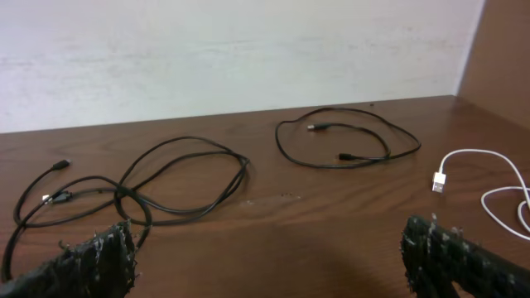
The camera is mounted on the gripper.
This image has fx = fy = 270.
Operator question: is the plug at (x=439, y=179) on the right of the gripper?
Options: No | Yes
Yes
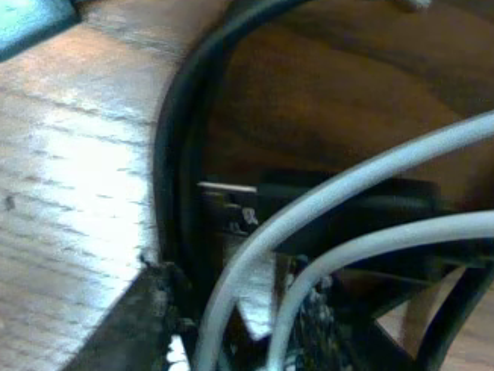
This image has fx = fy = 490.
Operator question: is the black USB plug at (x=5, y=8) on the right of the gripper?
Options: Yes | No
No
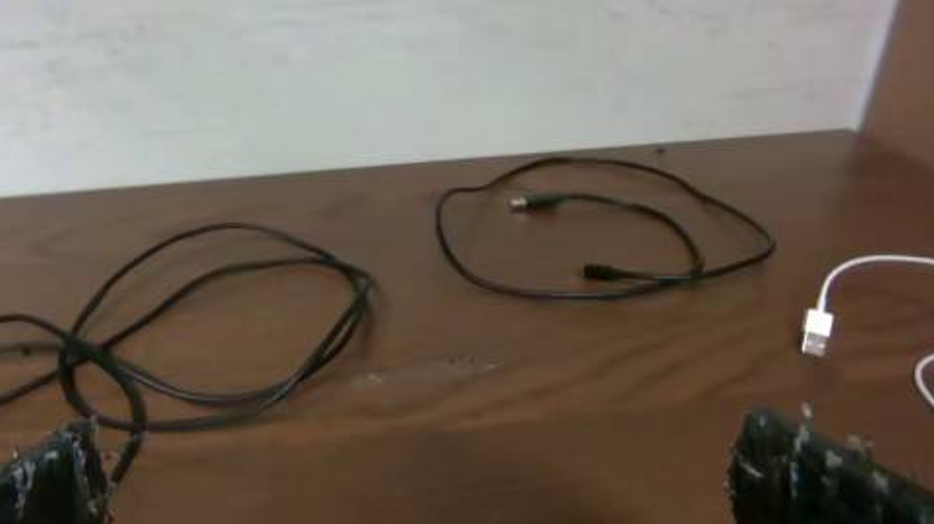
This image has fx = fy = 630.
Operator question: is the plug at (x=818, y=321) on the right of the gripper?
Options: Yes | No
Yes
